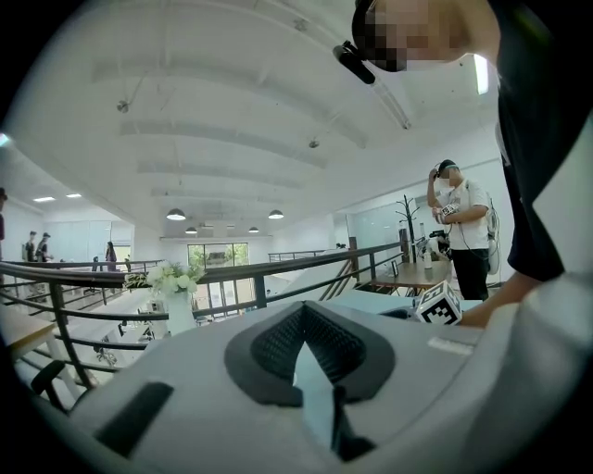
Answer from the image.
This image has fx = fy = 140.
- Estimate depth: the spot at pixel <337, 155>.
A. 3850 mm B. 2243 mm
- A
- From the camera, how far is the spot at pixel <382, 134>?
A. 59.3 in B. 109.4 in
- B
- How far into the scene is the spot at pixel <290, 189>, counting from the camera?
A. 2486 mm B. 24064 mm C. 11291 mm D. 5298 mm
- D
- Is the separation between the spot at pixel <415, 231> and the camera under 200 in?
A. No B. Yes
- B
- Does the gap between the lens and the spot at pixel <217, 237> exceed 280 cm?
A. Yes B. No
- A
